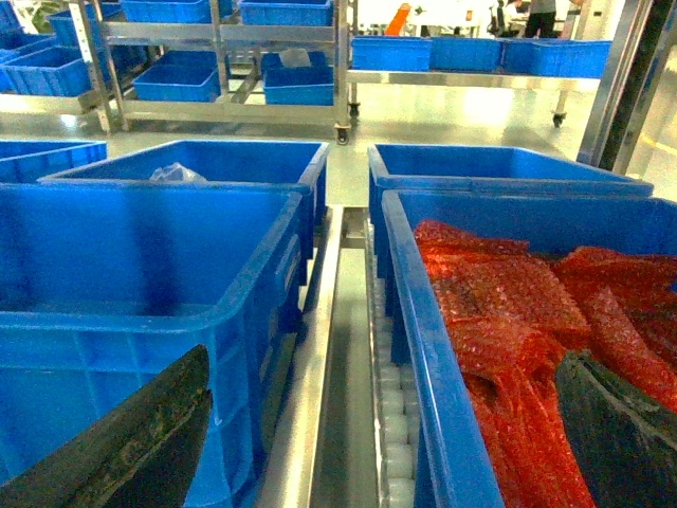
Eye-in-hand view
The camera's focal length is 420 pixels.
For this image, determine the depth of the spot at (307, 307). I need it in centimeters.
About 56.1 cm
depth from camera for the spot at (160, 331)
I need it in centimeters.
About 21.5 cm
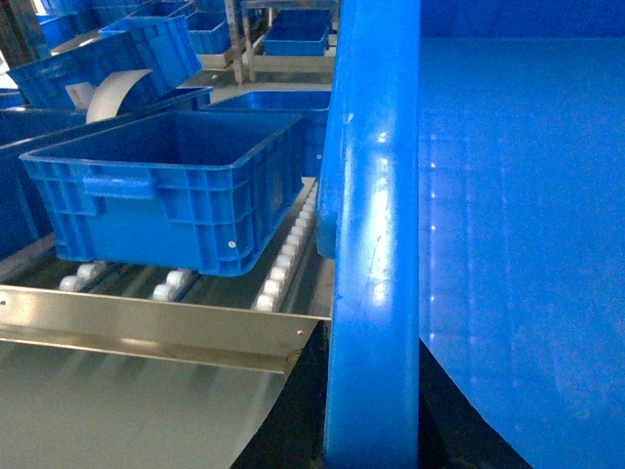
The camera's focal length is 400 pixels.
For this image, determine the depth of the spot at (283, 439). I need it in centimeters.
About 6.3 cm
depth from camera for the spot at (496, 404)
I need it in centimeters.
About 20.4 cm
